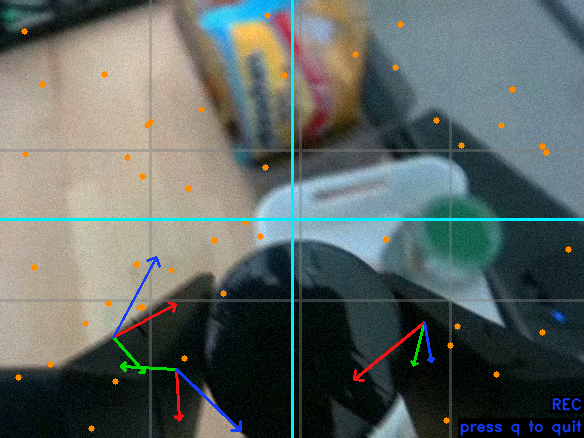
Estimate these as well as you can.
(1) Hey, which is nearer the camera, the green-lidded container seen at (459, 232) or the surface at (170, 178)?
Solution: green-lidded container seen at (459, 232)
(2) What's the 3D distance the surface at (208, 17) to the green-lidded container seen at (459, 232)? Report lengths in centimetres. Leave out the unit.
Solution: 20.3
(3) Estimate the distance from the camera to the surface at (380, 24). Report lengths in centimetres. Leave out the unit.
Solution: 156.6
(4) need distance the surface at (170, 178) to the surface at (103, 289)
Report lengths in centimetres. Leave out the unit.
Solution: 11.7
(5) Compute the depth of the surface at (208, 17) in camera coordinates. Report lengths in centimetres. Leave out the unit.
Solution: 25.4
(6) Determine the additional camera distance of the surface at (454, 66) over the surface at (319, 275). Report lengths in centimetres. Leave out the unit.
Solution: 138.7
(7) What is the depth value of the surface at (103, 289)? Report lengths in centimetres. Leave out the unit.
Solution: 32.7
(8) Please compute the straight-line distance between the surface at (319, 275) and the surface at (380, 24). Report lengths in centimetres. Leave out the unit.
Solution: 170.1
